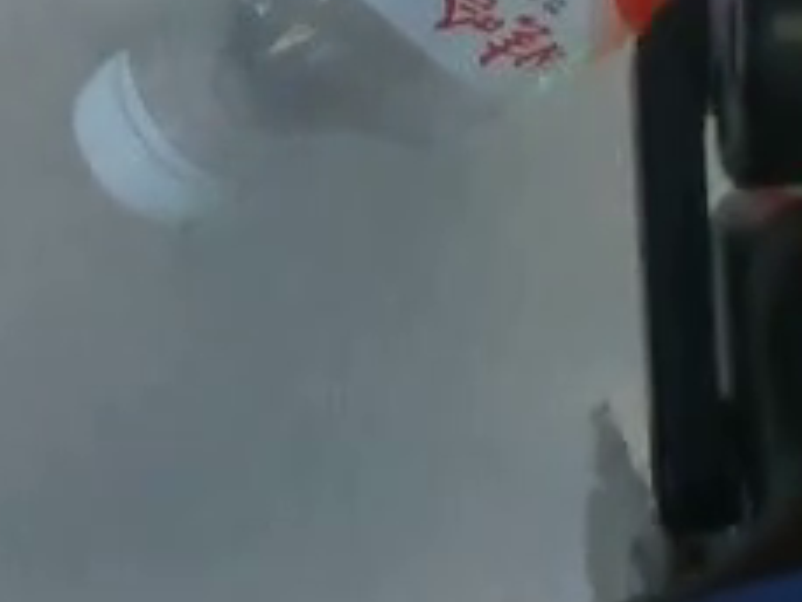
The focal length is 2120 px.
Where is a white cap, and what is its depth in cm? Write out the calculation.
Location: (138, 162)
Edges: (88, 84), (187, 220)
Size in pixels = sqrt((187 - 88)^2 + (220 - 84)^2) = 168 px
Physical size ≈ 2.9 cm
Depth = focal length * physical size / size in pixels = 2120 * 2.9 / 168 = 36.6 cm
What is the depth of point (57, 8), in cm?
39.5
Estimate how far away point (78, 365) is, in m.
0.457
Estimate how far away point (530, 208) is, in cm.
42.9
